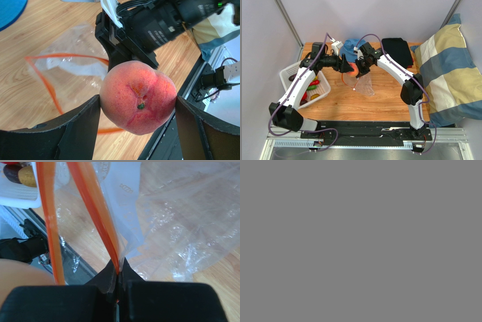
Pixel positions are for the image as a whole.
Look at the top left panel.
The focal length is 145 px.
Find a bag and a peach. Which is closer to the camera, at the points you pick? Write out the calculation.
Bag: at (70, 66), depth ≈ 37.3 cm
Peach: at (138, 96), depth ≈ 12.6 cm
Depths: 12.6 < 37.3
Closer: peach
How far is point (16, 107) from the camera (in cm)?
30.4
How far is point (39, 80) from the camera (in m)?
0.33
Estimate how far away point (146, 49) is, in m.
0.18
